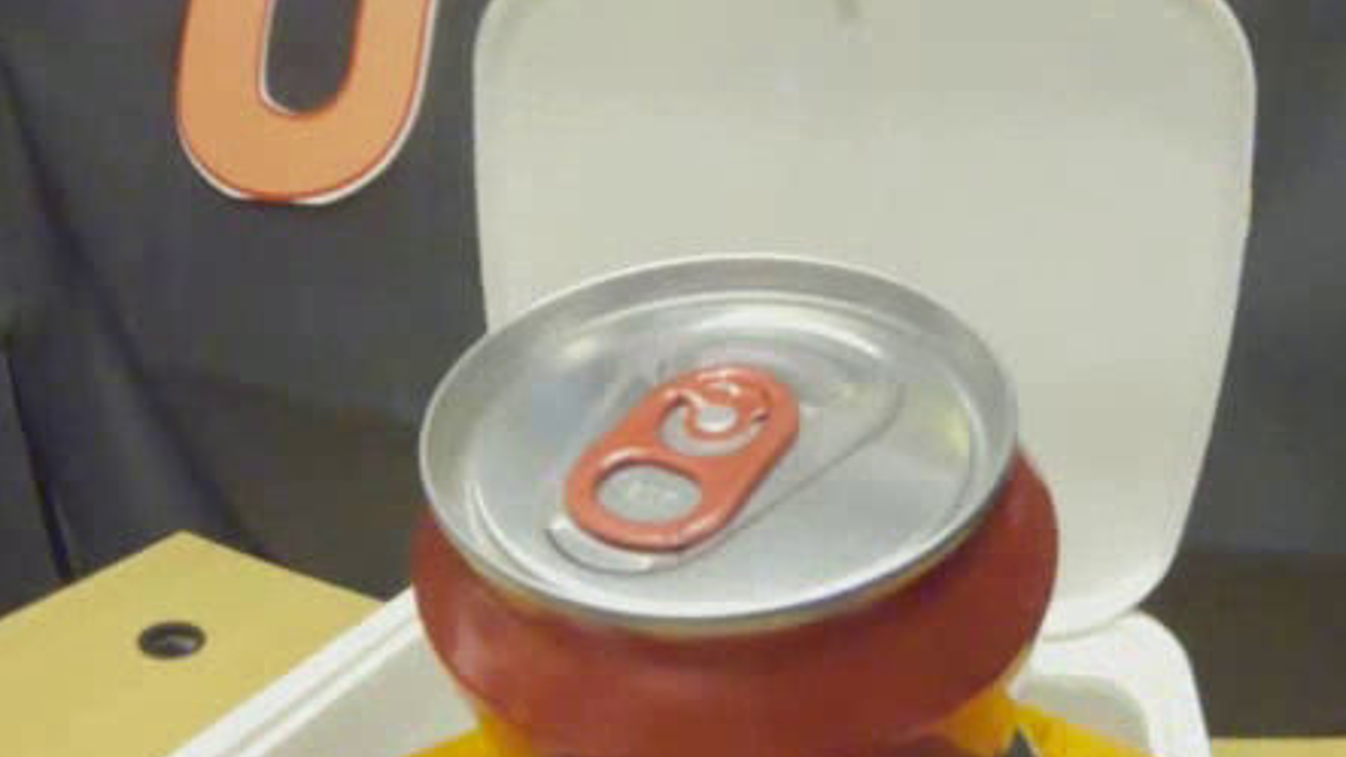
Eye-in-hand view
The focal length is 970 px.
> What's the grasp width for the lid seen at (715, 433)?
54 millimeters
